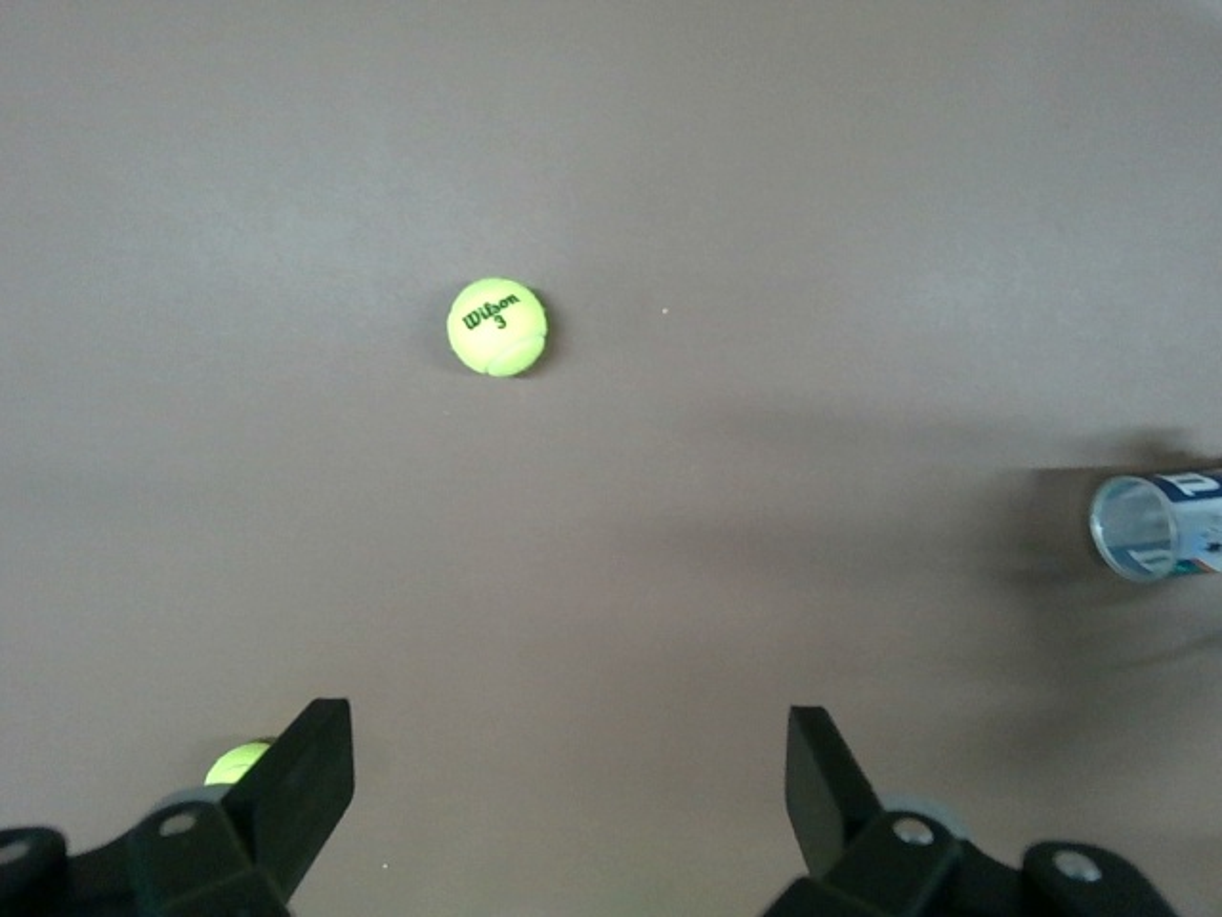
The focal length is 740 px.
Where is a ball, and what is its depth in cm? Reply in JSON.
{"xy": [499, 319], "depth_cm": 50.0}
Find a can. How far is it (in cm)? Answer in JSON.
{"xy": [1156, 524], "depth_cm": 54.0}
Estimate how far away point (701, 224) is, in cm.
55.0
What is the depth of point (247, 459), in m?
0.576
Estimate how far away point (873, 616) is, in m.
0.607
